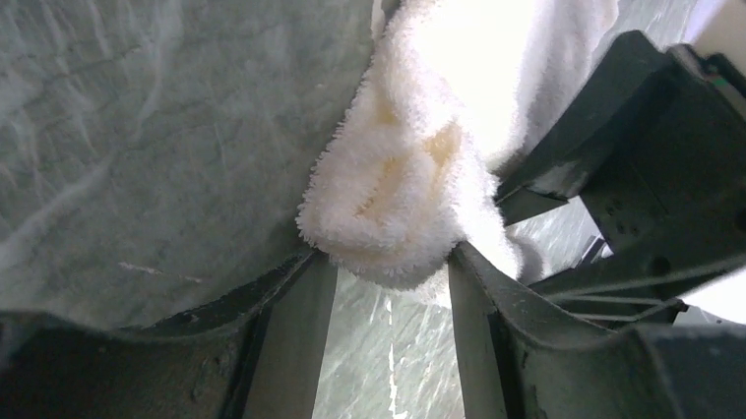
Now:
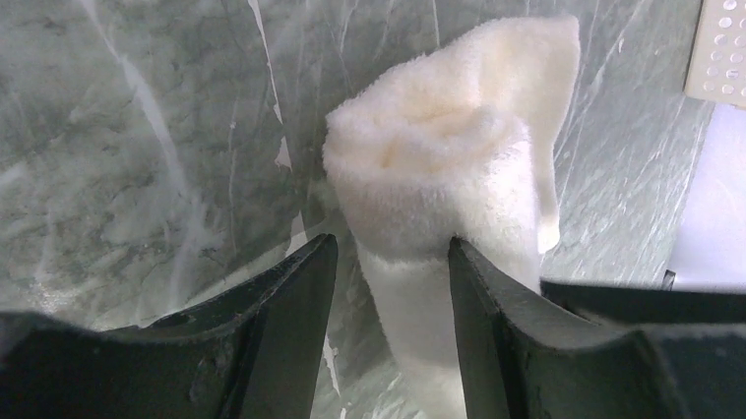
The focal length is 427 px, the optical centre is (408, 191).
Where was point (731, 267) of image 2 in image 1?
hidden
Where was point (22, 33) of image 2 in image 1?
out of view
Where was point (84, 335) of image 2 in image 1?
on the gripper
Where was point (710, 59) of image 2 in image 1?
out of view
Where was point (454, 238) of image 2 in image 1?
moved
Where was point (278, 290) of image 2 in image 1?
on the gripper
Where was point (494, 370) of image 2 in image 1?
on the gripper
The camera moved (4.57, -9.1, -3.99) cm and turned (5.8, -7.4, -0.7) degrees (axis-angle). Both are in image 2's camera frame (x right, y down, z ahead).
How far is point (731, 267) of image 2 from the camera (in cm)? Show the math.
In image 1: hidden, so can't triangulate
Depth: about 65.6 cm
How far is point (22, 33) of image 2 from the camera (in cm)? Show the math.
In image 1: out of view, so can't triangulate
Depth: about 8.9 cm
